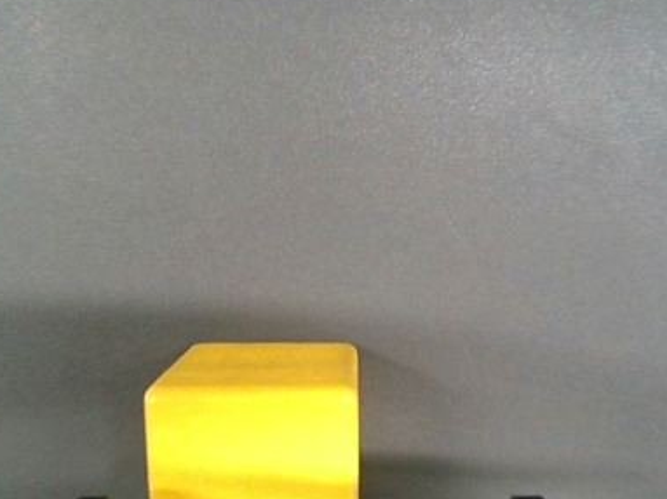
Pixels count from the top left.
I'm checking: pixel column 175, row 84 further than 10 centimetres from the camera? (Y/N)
Y
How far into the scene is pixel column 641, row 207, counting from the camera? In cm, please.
approx. 20.2 centimetres
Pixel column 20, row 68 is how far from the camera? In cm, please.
approx. 19.9 centimetres
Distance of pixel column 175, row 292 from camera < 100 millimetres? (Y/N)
N
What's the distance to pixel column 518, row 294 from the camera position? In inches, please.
approx. 8.0 inches
